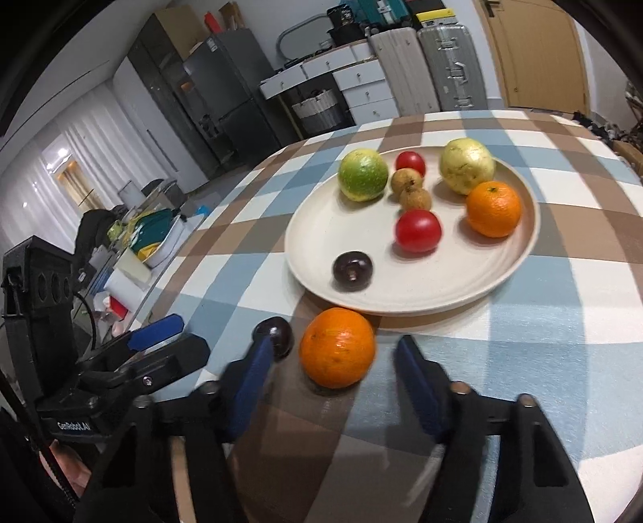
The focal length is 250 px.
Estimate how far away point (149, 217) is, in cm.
69.9
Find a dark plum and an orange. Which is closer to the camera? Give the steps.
Dark plum: pixel (351, 267), depth ~ 15.0 cm
Orange: pixel (338, 342), depth ~ 10.8 cm
Depths: 10.8 < 15.0
Closer to the camera: orange
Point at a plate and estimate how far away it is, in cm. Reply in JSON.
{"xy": [469, 264], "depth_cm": 14.0}
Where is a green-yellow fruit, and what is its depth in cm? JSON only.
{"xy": [362, 175], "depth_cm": 19.7}
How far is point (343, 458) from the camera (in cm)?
10.0
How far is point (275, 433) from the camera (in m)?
0.121
